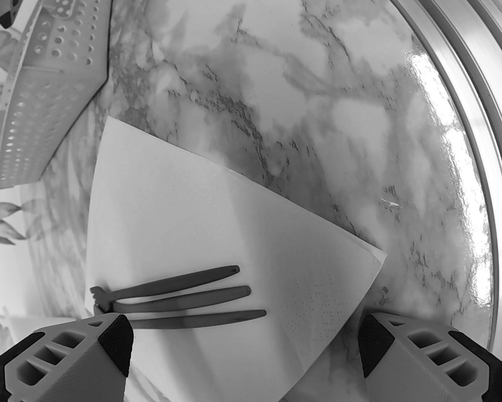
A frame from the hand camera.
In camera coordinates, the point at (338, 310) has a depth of 97 millimetres.
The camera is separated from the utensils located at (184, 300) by 138 millimetres.
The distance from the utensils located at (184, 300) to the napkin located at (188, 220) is 45 millimetres.
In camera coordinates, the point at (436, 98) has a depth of 70 millimetres.
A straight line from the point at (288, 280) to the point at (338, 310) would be 25 millimetres long.
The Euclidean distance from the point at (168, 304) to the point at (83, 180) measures 141 millimetres.
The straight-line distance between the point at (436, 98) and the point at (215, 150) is 100 millimetres.
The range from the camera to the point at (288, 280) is 108 millimetres.
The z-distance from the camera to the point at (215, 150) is 123 millimetres.
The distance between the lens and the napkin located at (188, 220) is 135 millimetres.
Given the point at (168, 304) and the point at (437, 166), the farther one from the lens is the point at (168, 304).
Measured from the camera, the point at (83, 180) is 205 millimetres away.
